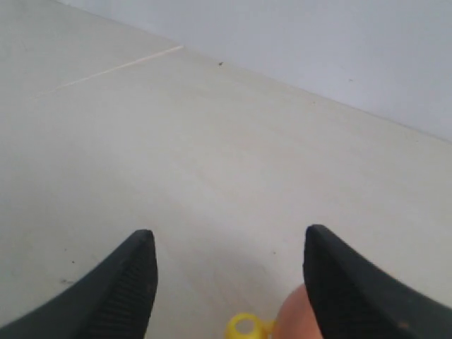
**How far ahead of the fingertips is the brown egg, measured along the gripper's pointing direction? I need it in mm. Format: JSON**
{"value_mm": 20}

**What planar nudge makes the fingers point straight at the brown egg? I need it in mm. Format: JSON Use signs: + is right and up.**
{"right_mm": 30, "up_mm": -51}

